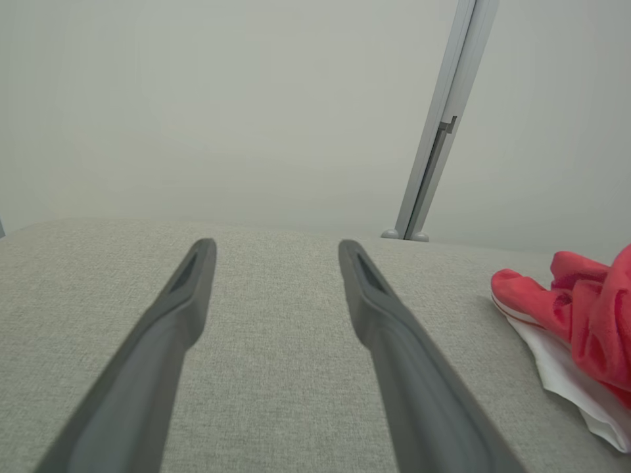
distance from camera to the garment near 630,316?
20.6 cm, roughly.
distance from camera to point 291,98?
61.3 cm, roughly.
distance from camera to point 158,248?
35.2 cm, roughly.
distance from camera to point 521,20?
57.0 cm, roughly.
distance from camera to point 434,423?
5.7 cm, roughly.
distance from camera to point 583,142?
68.1 cm, roughly.
